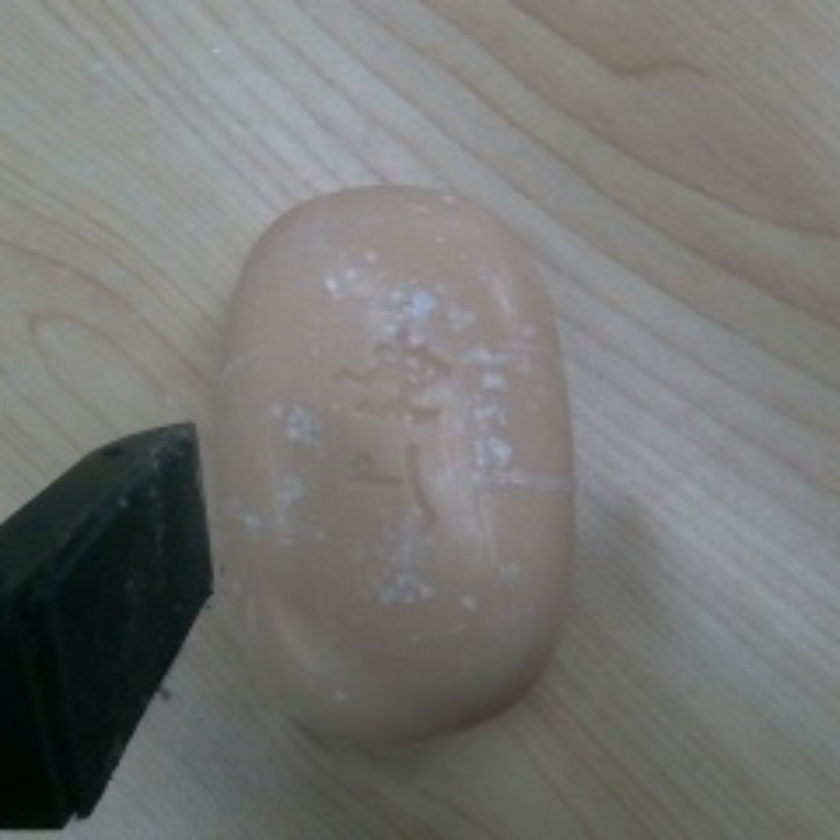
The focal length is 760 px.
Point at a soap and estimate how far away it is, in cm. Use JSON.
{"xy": [390, 456], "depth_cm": 11.4}
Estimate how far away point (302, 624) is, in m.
0.112
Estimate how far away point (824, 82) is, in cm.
16.1
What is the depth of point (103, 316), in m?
0.143
